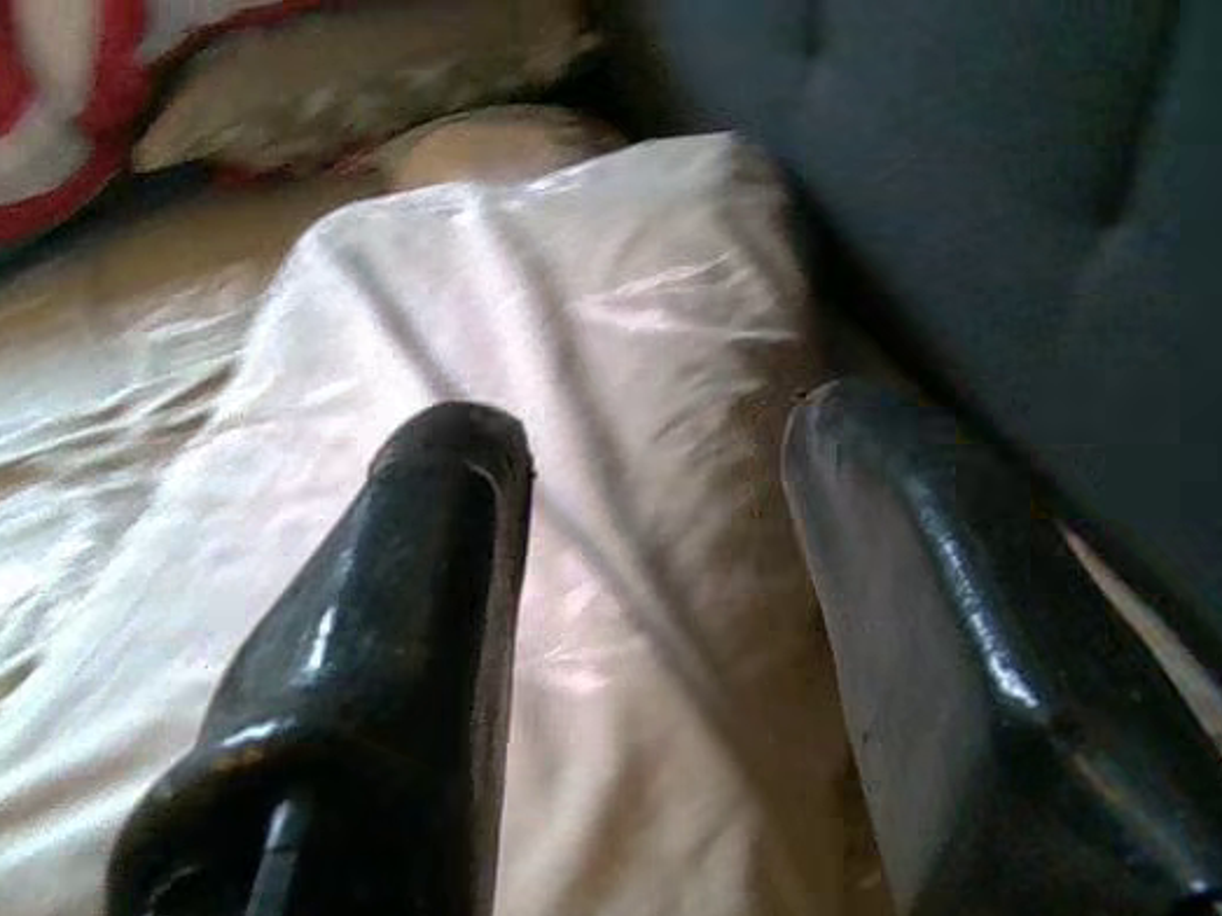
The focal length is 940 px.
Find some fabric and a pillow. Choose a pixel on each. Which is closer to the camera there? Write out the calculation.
Fabric: pixel (618, 300), depth ≈ 50.6 cm
Pillow: pixel (512, 141), depth ≈ 81.0 cm
Comparison: 50.6 < 81.0
Answer: fabric
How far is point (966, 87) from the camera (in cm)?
44.4
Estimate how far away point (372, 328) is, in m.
0.542
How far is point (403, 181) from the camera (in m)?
0.838
